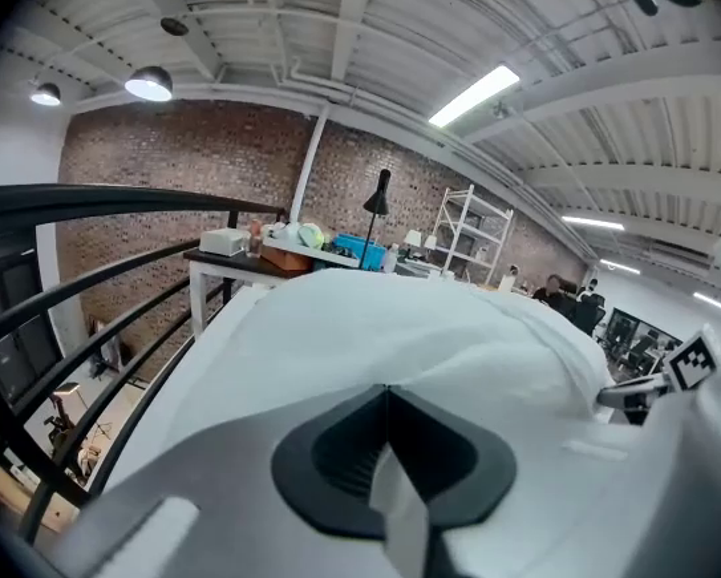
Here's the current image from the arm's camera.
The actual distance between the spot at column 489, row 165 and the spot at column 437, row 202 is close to 1.04 m.
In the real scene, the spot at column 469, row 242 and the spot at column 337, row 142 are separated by 2.74 m, point to point.
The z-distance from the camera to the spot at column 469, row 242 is 3.28 m.
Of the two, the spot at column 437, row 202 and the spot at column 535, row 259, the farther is the spot at column 535, row 259.
